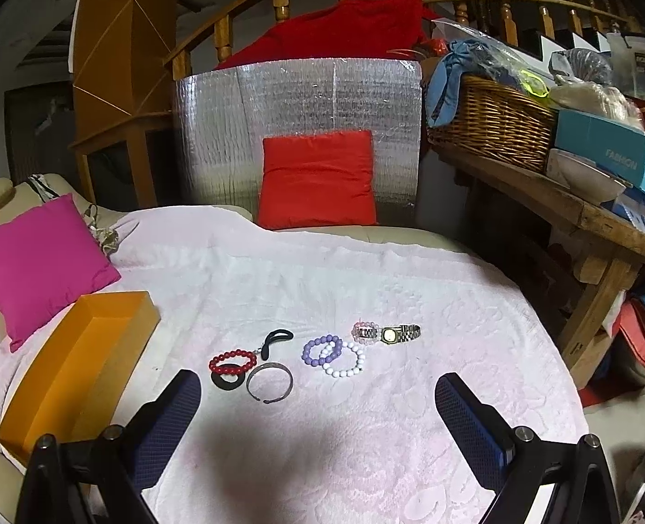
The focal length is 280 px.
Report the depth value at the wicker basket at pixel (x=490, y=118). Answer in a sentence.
The scene depth at the wicker basket at pixel (x=490, y=118) is 0.56m.
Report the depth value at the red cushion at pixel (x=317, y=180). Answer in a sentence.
The scene depth at the red cushion at pixel (x=317, y=180) is 0.95m.
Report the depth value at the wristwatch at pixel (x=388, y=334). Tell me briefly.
The scene depth at the wristwatch at pixel (x=388, y=334) is 0.43m.
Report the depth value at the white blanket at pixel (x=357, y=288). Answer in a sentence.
The scene depth at the white blanket at pixel (x=357, y=288) is 0.54m.
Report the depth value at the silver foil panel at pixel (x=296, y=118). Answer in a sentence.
The scene depth at the silver foil panel at pixel (x=296, y=118) is 1.00m.
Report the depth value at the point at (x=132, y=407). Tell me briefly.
The scene depth at the point at (x=132, y=407) is 0.29m.
